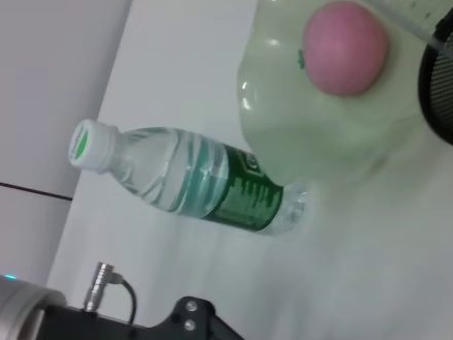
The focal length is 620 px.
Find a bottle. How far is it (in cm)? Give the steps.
Location: (188, 180)
Endpoints: (69, 144), (303, 203)
Span in the image = √((303 - 69)² + (203 - 144)²) = 241 px
Real span ≈ 17.7 cm
Depth = focal length · real span / span in the image = 620 · 17.7 / 241 = 45.5 cm
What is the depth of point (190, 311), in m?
0.34
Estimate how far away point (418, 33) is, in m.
0.29
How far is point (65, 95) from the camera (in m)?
0.83
